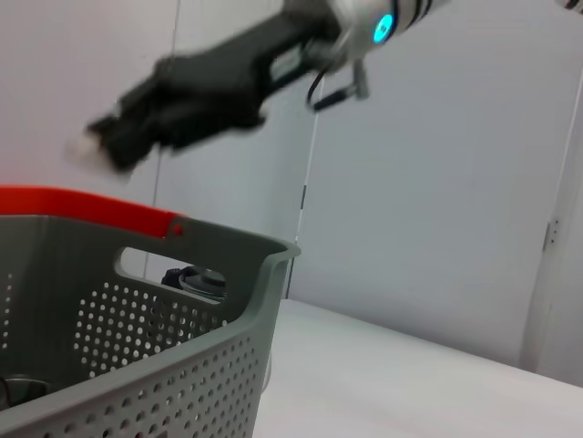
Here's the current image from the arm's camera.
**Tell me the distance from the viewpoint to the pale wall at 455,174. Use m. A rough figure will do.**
0.88 m.

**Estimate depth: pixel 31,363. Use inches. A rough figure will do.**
19 in.

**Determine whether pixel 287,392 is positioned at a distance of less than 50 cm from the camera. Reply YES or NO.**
NO.

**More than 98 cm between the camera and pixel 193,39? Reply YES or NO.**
NO.

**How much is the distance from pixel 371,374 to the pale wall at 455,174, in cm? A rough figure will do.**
36 cm.

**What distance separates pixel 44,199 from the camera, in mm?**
479 mm.

